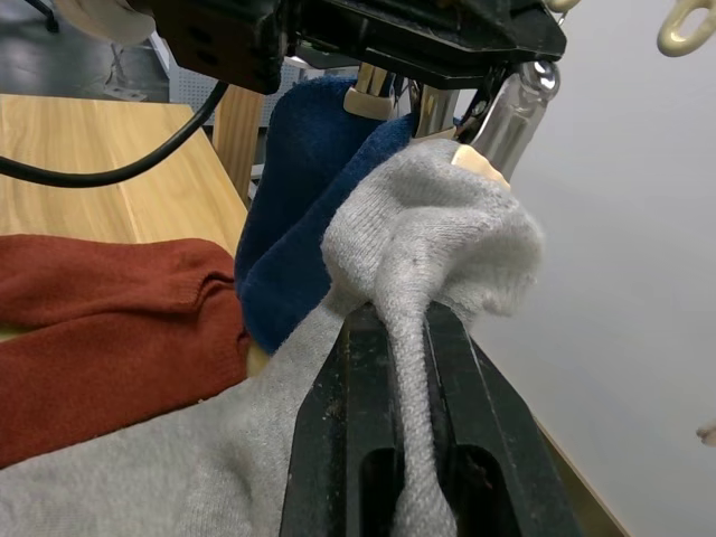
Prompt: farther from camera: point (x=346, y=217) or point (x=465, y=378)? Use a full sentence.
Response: Comparing point (x=346, y=217) with point (x=465, y=378), the object at greater depth is point (x=346, y=217).

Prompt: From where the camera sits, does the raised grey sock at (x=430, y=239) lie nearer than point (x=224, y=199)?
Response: Yes.

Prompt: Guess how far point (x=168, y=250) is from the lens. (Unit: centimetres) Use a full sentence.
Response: The estimated depth of point (x=168, y=250) from the camera is 33.6 centimeters.

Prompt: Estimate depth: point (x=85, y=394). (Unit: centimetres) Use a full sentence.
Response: In this image, the depth of point (x=85, y=394) is roughly 23.8 centimeters.

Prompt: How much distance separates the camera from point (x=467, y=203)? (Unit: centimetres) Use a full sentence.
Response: The distance from the camera to point (x=467, y=203) comes out to 9.0 centimeters.

